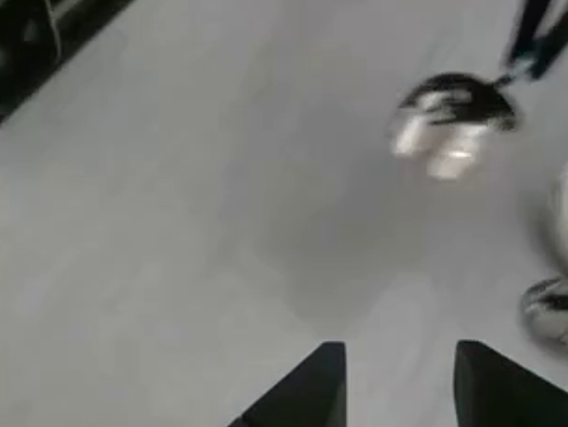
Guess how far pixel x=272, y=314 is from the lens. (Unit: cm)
22.0cm
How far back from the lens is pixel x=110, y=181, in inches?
9.4in
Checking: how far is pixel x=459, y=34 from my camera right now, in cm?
33.1cm
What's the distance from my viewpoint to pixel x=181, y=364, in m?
0.204m
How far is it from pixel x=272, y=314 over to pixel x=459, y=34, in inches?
7.9in
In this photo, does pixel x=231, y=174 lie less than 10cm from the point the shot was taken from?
no
